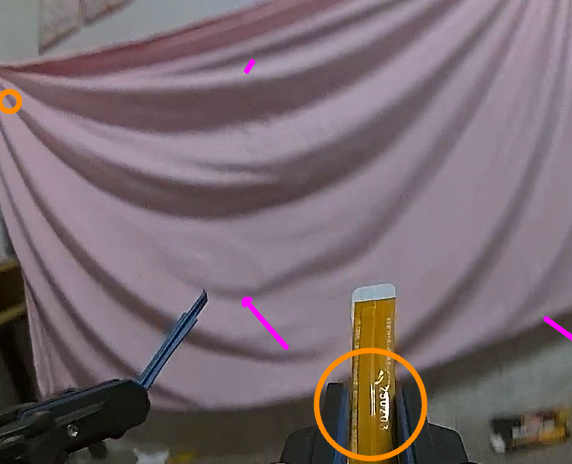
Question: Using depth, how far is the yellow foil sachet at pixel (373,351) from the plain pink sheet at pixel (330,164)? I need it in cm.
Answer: Close to 80.2 cm.

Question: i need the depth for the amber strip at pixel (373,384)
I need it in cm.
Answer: Depth: 11.7 cm.

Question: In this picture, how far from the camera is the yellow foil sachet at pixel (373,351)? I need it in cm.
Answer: Depth: 12.6 cm.

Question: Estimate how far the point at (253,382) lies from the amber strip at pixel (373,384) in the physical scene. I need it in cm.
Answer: The distance is about 87.7 cm.

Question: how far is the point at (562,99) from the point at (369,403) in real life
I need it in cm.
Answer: About 95.0 cm.

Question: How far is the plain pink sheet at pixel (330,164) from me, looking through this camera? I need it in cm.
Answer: Around 90.3 cm.

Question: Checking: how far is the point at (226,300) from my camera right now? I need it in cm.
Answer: 95.3 cm from the camera.

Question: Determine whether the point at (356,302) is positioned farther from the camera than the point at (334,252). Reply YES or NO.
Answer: NO

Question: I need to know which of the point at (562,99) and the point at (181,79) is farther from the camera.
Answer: The point at (181,79) is the farther one.

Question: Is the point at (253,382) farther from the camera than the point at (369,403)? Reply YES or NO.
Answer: YES

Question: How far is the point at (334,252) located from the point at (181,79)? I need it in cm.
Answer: Roughly 55.9 cm in a straight line.

